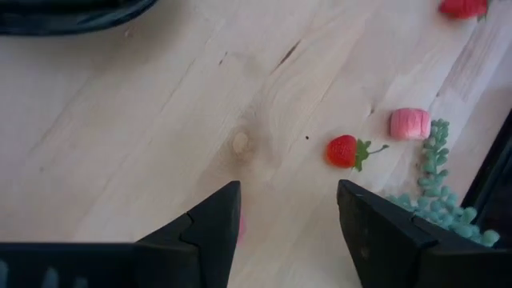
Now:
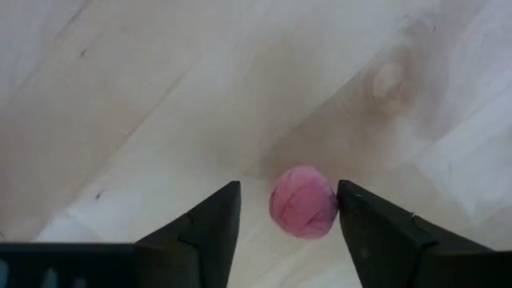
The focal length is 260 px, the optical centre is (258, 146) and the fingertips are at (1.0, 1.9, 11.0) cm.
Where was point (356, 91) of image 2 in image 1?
[226, 151]
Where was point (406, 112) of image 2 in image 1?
[256, 157]
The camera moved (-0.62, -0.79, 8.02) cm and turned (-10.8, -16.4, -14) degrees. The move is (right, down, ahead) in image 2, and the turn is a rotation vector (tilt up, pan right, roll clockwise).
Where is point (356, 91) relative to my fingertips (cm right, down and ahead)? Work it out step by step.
In image 1: (226, 151)
Lens distortion: small
Corrected for the turn = (226, 151) rotated by (10.8, 16.4, 14) degrees = (306, 103)
Shift in x = 306 - 356 = -50 px
Pixels from centre = 306 - 258 = 48 px
Depth = (focal length * move right - pixels from centre * move ahead) / shift = (260 * (-0.62) - 48 * 8.02) / (-50) = (-161.2 - 384.96) / (-50) = -546.16 / (-50) = 10.9 cm
Right of the camera = (x - centre x) * depth / focal length = (356 - 258) * 10.9 / 260 = 4.1 cm
Down from the camera = (y - centre y) * depth / focal length = (91 - 146) * 10.9 / 260 = -2.3 cm
Offset = (right, down, depth) - fingertips = (4.1, -2.3, 10.9) - (1.0, 1.9, 11.0) = (3.1, -4.2, -0.1) cm
Between the fingers? no
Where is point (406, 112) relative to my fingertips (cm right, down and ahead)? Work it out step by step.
In image 1: (256, 157)
Lens distortion: small
Corrected for the turn = (256, 157) rotated by (10.8, 16.4, 14) degrees = (336, 116)
Shift in x = 336 - 406 = -70 px
Pixels from centre = 336 - 258 = 78 px
Depth = (focal length * move right - pixels from centre * move ahead) / shift = (260 * (-0.62) - 78 * 8.02) / (-70) = (-161.2 - 625.56) / (-70) = -786.76 / (-70) = 11.2 cm
Right of the camera = (x - centre x) * depth / focal length = (406 - 258) * 11.2 / 260 = 6.4 cm
Down from the camera = (y - centre y) * depth / focal length = (112 - 146) * 11.2 / 260 = -1.5 cm
Offset = (right, down, depth) - fingertips = (6.4, -1.5, 11.2) - (1.0, 1.9, 11.0) = (5.4, -3.4, 0.2) cm
Between the fingers? no
